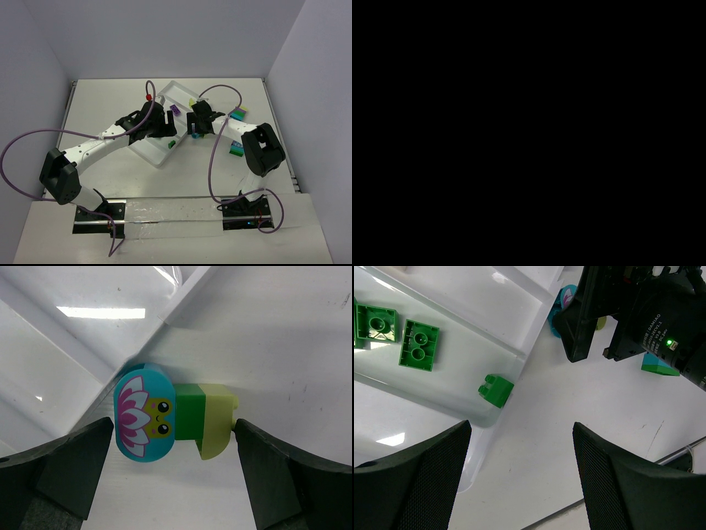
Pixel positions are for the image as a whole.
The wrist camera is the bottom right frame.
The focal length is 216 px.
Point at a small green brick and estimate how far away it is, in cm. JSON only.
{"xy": [495, 389], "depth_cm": 24.7}
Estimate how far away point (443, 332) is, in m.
0.25
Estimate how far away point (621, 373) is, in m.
0.37
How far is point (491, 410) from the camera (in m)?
0.28
